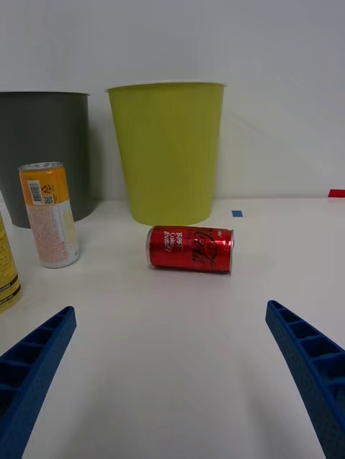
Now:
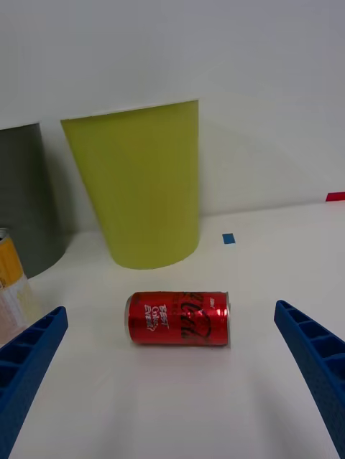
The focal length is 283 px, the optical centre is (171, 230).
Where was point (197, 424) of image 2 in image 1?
[199, 313]
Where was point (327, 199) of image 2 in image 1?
[329, 195]
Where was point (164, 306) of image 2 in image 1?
[180, 233]
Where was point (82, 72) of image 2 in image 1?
[127, 60]
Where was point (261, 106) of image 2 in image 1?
[276, 104]
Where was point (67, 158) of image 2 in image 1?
[104, 132]
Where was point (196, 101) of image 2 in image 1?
[223, 86]
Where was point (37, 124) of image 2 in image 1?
[86, 95]
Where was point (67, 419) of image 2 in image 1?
[95, 304]
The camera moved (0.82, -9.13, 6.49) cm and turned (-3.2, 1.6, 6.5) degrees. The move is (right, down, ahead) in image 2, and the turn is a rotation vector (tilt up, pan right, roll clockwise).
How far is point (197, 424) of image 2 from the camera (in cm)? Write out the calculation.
Same point in image 1: (199, 313)
Lens distortion: too large to triangulate
Depth: about 22.4 cm
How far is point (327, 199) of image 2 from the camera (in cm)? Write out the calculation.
Same point in image 1: (329, 195)
Lens distortion: small
With the camera's turn undone = (329, 195) rotated by (3.2, -1.6, -6.5) degrees = (315, 162)
Shift in y = 162 - 199 = -37 px
Pixels from centre = 162 - 230 = -68 px
Depth = (focal length * move down - pixels from centre * move ahead) / shift = (283 * (-9.13) - (-68) * 6.49) / (-37) = (-2583.79 - (-441.32)) / (-37) = -2142.47 / (-37) = 57.9 cm
